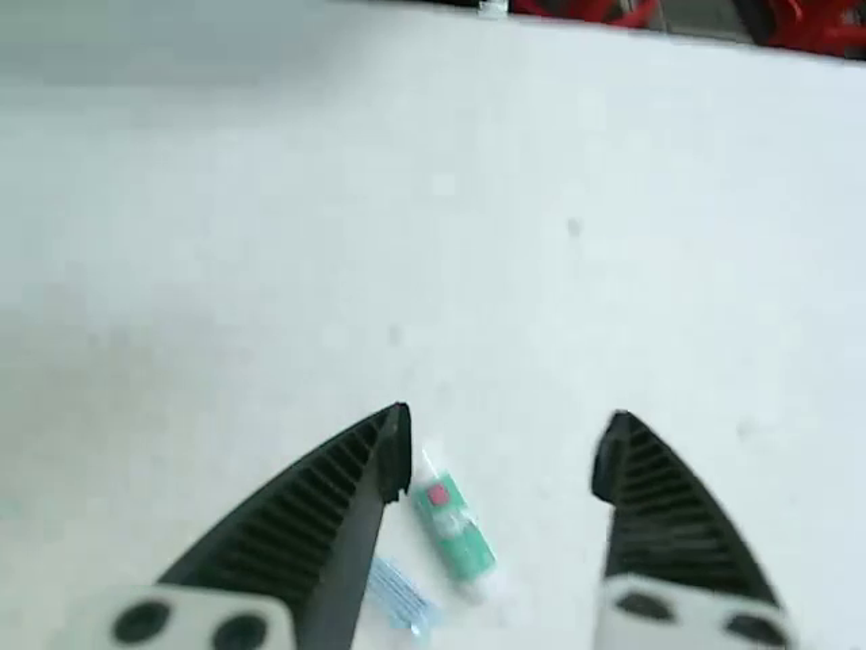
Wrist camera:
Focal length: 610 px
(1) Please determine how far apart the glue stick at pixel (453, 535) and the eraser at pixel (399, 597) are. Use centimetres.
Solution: 3.5 cm.
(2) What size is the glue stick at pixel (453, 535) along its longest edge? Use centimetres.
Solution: 7.0 cm.
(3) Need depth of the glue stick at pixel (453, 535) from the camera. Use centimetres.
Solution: 28.1 cm.
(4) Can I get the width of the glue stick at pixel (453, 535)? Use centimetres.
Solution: 2.3 cm.
